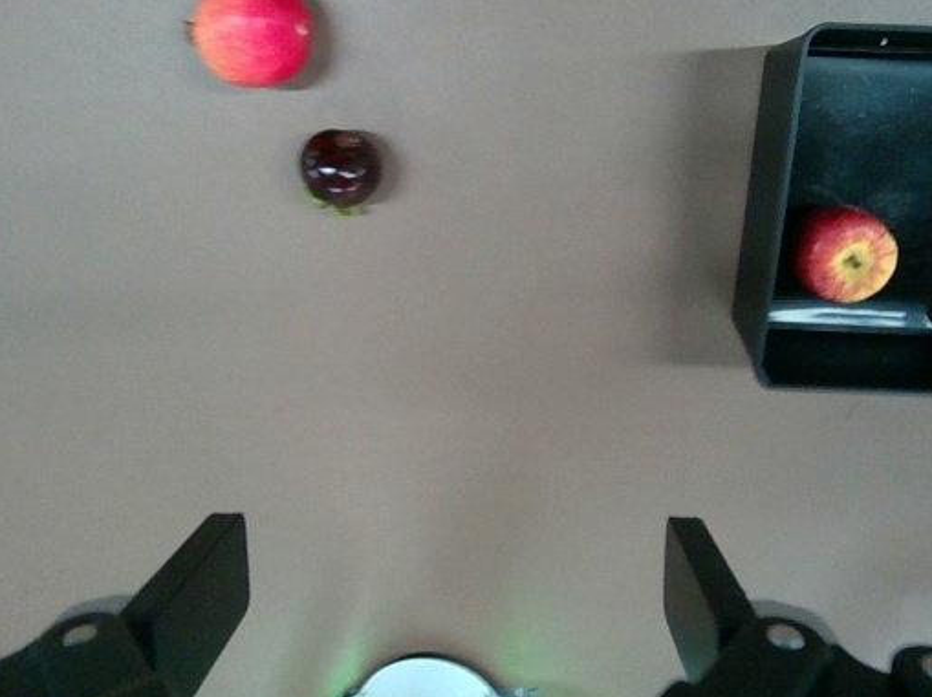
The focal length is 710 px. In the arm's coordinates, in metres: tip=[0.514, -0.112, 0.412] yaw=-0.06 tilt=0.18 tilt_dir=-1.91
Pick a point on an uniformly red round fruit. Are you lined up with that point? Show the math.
Uniformly red round fruit: pixel (251, 22)
Going straight down, the gripper lands at: (513, 226)
Offset right in the picture ≈ -0.169 m
Offset up in the picture ≈ 0.152 m
Picture right, in the arm's axes = (cos(yaw), sin(yaw)) = (cos(-0.06), sin(-0.06)) = (0.998, -0.060)
Picture up, in the arm's axes = (-sin(yaw), cos(yaw)) = (0.060, 0.998)
Move = offset right × picture right + offset up × picture up = -0.169 × (0.998, -0.060) + 0.152 × (0.060, 0.998) = (-0.160, 0.162) m
Goal = tip + move = (0.514, -0.112) + (-0.160, 0.162) = (0.354, 0.050) m
Distance to move = √((-0.160)² + 0.162²) = 0.228 m
Lined up (within 0.02 m)? 0.228 ≥ 0.02, so no
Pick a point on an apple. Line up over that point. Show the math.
Apple: pixel (846, 251)
Going straight down, the gripper lands at: (513, 226)
Offset right in the picture ≈ 0.237 m
Offset up in the picture ≈ -0.008 m
Picture right, in the arm's axes = (cos(yaw), sin(yaw)) = (cos(-0.06), sin(-0.06)) = (0.998, -0.060)
Picture up, in the arm's axes = (-sin(yaw), cos(yaw)) = (0.060, 0.998)
Move = offset right × picture right + offset up × picture up = 0.237 × (0.998, -0.060) + (-0.008) × (0.060, 0.998) = (0.236, -0.022) m
Goal = tip + move = (0.514, -0.112) + (0.236, -0.022) = (0.750, -0.134) m
Distance to move = √(0.236² + (-0.022)²) = 0.237 m
Lined up before moving (within 0.02 m)? 0.237 ≥ 0.02, so no
